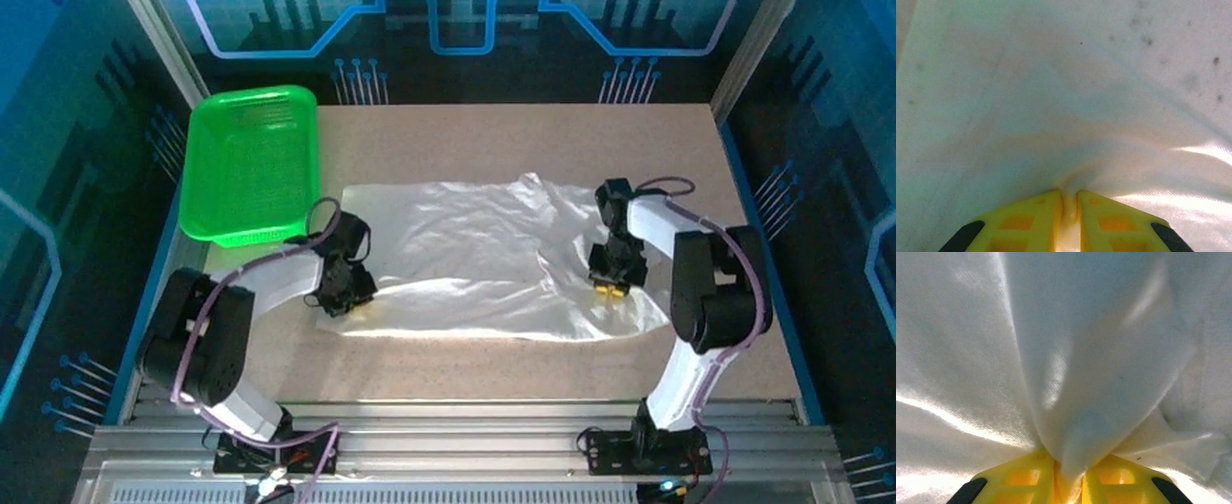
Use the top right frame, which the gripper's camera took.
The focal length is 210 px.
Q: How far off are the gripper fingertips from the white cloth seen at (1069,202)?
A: 0.3 cm
